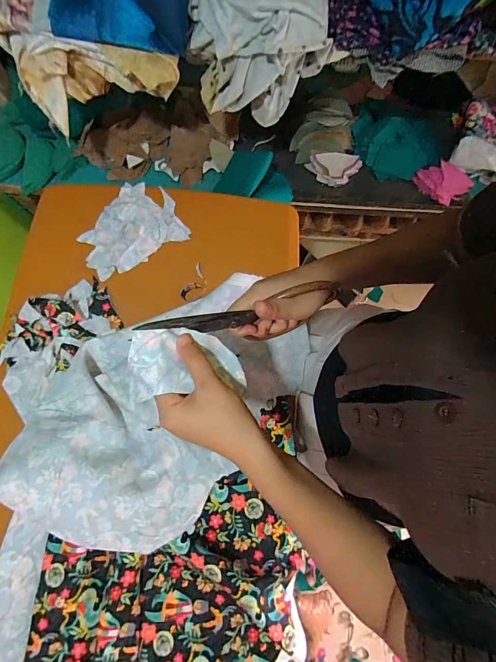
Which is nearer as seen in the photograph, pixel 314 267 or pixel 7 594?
pixel 314 267

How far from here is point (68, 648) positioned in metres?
0.465

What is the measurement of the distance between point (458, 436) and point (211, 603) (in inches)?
17.80

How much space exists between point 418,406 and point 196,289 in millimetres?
421

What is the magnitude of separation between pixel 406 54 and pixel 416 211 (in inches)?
13.38

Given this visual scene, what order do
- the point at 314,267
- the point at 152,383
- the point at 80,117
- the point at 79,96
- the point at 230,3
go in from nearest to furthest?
1. the point at 152,383
2. the point at 314,267
3. the point at 230,3
4. the point at 79,96
5. the point at 80,117

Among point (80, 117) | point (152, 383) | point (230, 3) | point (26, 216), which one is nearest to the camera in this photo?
point (152, 383)

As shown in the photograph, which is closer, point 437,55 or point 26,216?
point 437,55

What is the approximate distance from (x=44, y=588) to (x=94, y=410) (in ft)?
0.802

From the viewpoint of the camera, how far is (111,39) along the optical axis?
0.465 meters

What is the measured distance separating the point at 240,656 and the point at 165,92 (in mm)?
804

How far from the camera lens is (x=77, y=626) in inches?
18.42

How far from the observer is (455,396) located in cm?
21.7

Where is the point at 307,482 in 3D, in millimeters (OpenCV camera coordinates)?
(51, 129, 295)

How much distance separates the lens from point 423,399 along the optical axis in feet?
0.769

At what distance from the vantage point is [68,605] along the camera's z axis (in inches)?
18.53

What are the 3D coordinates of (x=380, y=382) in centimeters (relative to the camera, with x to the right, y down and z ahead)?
(11.3, 4.4, 29.3)

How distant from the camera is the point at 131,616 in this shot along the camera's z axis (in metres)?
0.470

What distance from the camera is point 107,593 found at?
45.8 centimetres

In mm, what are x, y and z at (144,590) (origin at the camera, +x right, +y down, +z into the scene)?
(-143, 360, 485)

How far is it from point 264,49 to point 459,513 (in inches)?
21.73

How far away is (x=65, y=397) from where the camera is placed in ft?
1.635

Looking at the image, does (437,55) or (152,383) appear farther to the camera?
(437,55)
